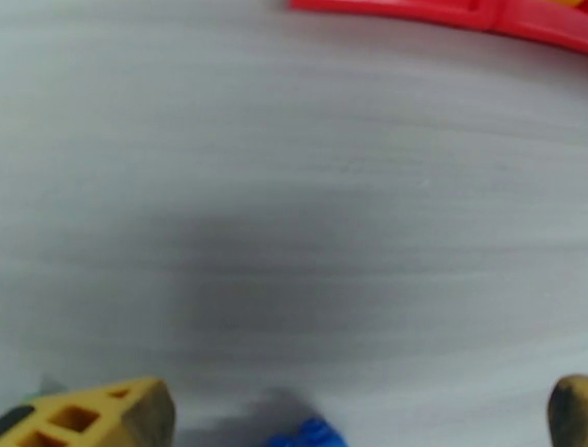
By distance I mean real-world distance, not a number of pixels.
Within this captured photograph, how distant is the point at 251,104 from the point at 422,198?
9.9 centimetres

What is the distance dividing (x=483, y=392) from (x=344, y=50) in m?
0.20

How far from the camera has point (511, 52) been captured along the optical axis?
249 mm

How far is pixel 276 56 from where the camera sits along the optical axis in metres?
0.22

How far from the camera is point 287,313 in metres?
0.19

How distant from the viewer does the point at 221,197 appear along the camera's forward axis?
197 mm

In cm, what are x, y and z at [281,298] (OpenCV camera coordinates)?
(-0.6, 3.3, 19.0)

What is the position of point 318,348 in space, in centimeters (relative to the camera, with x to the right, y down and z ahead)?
(1.0, 5.5, 18.6)

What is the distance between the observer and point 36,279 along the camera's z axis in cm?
17.5

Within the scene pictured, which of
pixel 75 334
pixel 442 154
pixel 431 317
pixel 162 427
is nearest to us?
pixel 162 427

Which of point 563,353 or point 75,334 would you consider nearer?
point 75,334

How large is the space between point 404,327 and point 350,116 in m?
0.11

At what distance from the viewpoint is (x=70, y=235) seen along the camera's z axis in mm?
182

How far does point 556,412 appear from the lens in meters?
0.08

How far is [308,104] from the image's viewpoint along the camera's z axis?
21.5 centimetres

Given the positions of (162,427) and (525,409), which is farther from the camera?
(525,409)

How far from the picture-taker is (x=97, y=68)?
20.5 centimetres

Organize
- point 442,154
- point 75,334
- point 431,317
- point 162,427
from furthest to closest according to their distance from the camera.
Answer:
point 442,154 → point 431,317 → point 75,334 → point 162,427

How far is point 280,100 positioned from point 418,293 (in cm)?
11.7

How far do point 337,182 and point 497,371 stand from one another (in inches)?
5.00

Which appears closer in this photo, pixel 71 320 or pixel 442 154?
pixel 71 320

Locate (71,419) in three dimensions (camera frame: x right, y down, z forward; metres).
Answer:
(-0.051, 0.043, 0.077)

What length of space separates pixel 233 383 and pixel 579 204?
0.737 ft
